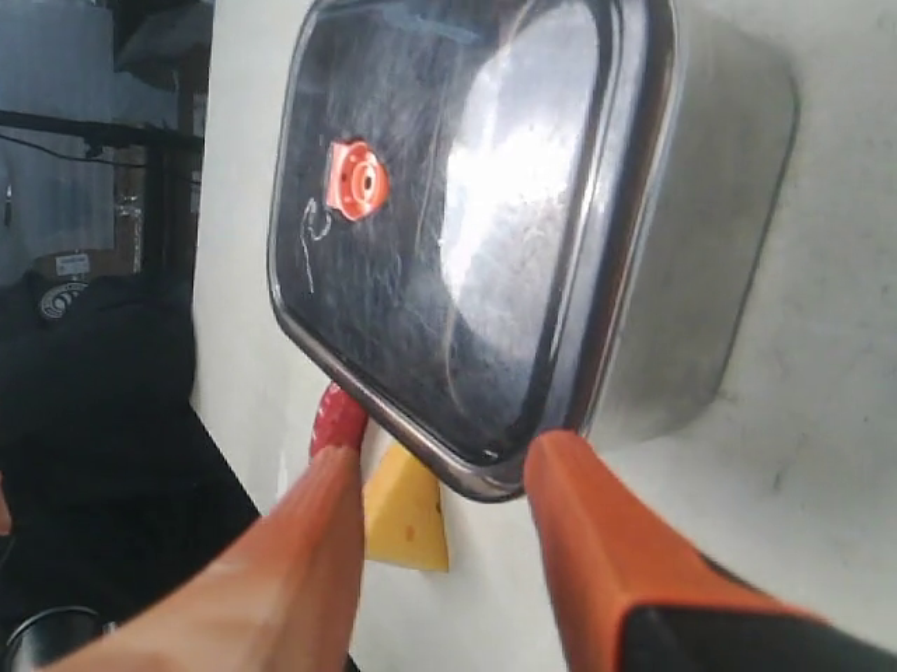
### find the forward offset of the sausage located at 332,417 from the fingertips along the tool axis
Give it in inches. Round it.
Approx. 10 in.

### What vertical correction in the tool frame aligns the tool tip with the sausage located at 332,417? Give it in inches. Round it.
You'd move 5 in down.

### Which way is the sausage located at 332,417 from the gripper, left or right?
Looks like left.

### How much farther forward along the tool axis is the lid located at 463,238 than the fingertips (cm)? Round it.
Around 9 cm to go.

